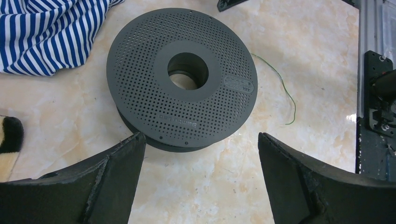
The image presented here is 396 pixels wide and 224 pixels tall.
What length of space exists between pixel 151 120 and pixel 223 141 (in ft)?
0.435

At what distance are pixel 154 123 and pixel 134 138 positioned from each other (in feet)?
0.338

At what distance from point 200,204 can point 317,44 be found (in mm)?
410

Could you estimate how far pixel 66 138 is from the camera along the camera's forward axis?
10.39 inches

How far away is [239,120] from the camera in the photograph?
0.857 ft

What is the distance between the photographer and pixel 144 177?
0.899ft

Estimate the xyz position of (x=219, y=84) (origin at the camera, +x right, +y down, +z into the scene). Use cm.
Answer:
(2.4, -3.6, 27.0)

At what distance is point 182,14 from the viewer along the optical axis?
28.7 centimetres

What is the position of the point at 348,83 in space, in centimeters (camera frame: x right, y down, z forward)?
(31.7, -6.2, 42.9)

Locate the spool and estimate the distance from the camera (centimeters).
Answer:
(182, 75), 33.4 centimeters

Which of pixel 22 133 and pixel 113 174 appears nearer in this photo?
pixel 113 174

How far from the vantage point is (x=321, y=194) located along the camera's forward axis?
7.0cm

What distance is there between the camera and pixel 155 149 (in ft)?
0.948

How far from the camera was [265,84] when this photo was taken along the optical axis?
37.2cm

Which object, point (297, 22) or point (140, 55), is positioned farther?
point (297, 22)

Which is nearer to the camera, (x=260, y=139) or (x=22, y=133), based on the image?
(x=260, y=139)

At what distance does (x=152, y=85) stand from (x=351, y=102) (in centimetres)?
40.7

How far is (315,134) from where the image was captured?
367 millimetres
